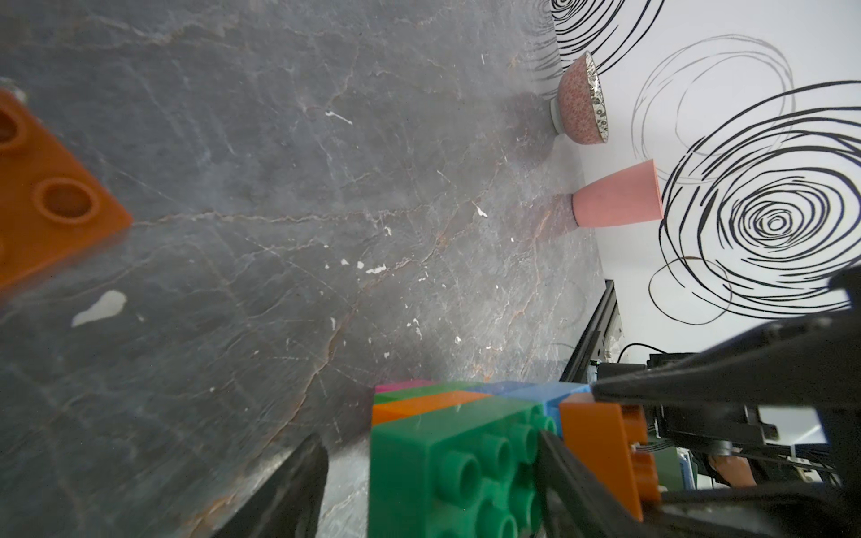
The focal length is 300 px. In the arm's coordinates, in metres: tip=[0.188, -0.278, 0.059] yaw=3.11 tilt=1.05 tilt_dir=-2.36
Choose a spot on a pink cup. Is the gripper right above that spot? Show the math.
Pink cup: at (615, 201)
Going straight down, the gripper lands at: (427, 442)
Offset right in the image: about 0.392 m
Offset up in the image: about 0.205 m
Image right, in the arm's axes = (cos(yaw), sin(yaw)) = (cos(3.11), sin(3.11)) = (-1.000, 0.032)
Image up, in the arm's axes = (-sin(yaw), cos(yaw)) = (-0.032, -1.000)
Move = offset right * image right + offset up * image up = 0.392 * (-1.000, 0.032) + 0.205 * (-0.032, -1.000) = (-0.399, -0.192) m
Target = tip + move = (0.188, -0.278) + (-0.399, -0.192) = (-0.211, -0.470) m
Distance to move = sqrt((-0.399)^2 + (-0.192)^2) = 0.443 m
Lined up (within 0.02 m)? 0.443 >= 0.02, so no
